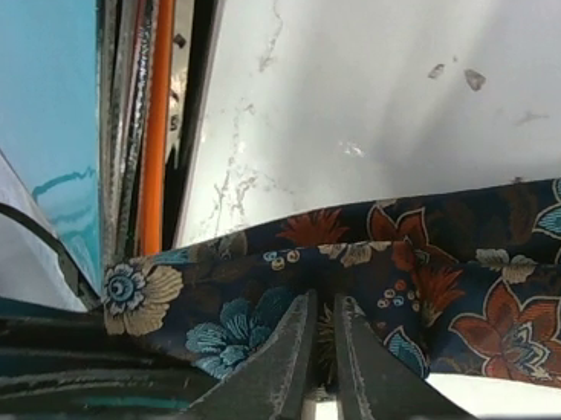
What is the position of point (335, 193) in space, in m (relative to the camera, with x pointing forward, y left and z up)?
(0.200, -0.019, 0.006)

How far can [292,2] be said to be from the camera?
0.613 ft

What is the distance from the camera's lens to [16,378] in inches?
5.03

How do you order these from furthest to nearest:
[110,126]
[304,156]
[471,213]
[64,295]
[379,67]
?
1. [64,295]
2. [110,126]
3. [304,156]
4. [379,67]
5. [471,213]

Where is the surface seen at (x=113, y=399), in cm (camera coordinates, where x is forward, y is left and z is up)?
(13.5, 3.7, -4.2)

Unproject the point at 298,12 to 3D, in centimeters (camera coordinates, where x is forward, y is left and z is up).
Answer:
(18.7, -0.6, 6.1)

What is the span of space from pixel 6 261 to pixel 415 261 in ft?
1.705

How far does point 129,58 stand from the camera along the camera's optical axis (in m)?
0.214

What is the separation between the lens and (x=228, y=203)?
0.833ft

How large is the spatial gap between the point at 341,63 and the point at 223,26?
58 mm

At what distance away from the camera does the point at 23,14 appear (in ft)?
0.823

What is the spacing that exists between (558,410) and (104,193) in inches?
7.50

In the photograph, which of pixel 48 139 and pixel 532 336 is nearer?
pixel 532 336

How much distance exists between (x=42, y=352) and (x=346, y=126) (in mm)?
106

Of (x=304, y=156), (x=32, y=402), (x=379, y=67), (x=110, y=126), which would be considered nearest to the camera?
(x=32, y=402)

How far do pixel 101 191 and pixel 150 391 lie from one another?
0.448 ft

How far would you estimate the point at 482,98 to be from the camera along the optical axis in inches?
5.76

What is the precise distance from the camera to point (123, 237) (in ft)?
0.941

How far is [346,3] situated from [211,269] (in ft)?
0.277

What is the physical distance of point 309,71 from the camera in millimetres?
191

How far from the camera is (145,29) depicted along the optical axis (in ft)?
0.680

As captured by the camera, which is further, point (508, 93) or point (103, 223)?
point (103, 223)

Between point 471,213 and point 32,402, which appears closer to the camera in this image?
point 32,402
